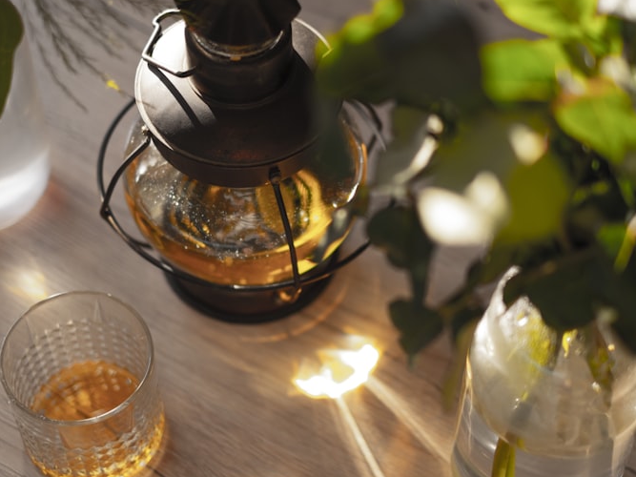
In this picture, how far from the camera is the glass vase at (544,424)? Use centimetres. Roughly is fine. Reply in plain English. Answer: The glass vase at (544,424) has a depth from the camera of 82 cm.
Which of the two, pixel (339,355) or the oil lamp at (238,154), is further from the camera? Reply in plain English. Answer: Looking at pixel (339,355) and the oil lamp at (238,154), the one further back is pixel (339,355).
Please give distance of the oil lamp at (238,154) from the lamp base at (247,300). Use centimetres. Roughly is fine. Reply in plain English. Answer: From the oil lamp at (238,154) to the lamp base at (247,300) it is 15 cm.
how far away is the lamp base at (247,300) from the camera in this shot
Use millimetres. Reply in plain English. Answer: Measured from the camera, the lamp base at (247,300) is 973 mm away.
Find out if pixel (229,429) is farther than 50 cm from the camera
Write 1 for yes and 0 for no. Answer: 1
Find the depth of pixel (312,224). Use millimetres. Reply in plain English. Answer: The camera sees pixel (312,224) at a depth of 914 mm.
